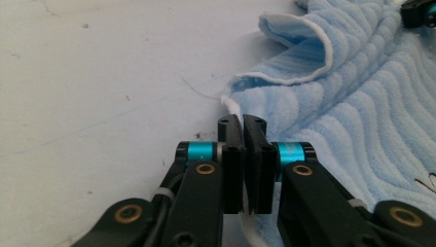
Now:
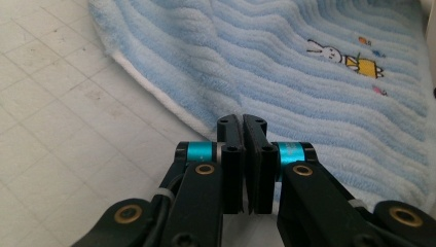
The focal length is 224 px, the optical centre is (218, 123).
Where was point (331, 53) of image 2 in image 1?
out of view
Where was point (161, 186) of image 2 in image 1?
on the gripper
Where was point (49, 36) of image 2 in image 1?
hidden
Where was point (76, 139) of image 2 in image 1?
out of view
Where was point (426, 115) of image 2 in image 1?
out of view
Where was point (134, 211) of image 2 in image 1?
on the gripper
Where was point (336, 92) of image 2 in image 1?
out of view
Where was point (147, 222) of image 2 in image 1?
on the gripper
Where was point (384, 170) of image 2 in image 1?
out of view
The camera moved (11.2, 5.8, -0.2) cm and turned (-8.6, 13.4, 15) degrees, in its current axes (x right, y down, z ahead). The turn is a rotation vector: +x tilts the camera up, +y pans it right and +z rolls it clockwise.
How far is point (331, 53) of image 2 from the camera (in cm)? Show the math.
In image 1: out of view, so can't triangulate
Depth ≈ 17.5 cm
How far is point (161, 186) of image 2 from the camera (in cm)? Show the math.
In image 1: it moves with the camera, so can't triangulate
Depth ≈ 7.0 cm
